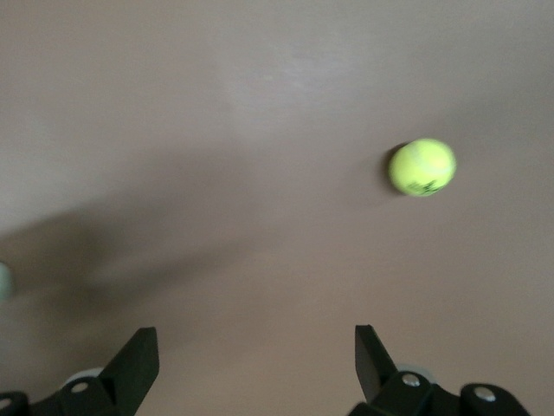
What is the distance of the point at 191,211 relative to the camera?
0.412 metres

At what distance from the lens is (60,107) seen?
14.33 inches

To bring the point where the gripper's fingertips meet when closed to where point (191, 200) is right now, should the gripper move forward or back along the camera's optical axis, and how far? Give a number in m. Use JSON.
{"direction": "forward", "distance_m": 0.245}

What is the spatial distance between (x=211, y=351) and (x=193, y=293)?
9.2cm

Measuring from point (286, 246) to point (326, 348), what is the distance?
0.172 m

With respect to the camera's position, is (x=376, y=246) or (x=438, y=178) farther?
(x=376, y=246)

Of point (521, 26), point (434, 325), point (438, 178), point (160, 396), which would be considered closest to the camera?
point (438, 178)

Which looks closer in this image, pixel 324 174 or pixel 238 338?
pixel 324 174

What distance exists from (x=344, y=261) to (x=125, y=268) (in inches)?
11.13

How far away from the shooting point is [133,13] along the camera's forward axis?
0.352 meters

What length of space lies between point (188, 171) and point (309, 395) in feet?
1.230

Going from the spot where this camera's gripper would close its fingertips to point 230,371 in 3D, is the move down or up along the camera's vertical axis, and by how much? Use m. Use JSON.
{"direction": "down", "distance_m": 0.170}

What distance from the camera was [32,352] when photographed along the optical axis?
424mm

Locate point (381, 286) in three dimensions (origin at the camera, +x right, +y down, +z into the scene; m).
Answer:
(0.145, 0.109, 0.474)

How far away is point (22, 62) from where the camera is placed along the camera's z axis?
1.146 ft

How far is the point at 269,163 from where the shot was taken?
0.411m

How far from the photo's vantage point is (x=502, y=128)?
0.442 metres

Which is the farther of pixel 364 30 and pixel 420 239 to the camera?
pixel 420 239

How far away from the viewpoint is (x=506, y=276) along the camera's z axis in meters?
0.500

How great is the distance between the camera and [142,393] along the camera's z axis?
0.425 feet

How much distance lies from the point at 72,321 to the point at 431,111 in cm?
52.9

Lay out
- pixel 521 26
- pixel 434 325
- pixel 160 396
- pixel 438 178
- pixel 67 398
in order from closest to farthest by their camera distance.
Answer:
pixel 67 398
pixel 438 178
pixel 521 26
pixel 160 396
pixel 434 325

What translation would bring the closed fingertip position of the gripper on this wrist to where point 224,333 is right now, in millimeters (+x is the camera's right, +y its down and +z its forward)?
(-64, 110, 294)

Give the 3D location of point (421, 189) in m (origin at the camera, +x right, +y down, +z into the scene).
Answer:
(0.168, -0.024, 0.394)

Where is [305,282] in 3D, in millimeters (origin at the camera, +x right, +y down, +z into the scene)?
(37, 100, 457)

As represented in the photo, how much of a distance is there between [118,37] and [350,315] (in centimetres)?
45.1

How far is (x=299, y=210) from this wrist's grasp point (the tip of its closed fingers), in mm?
275
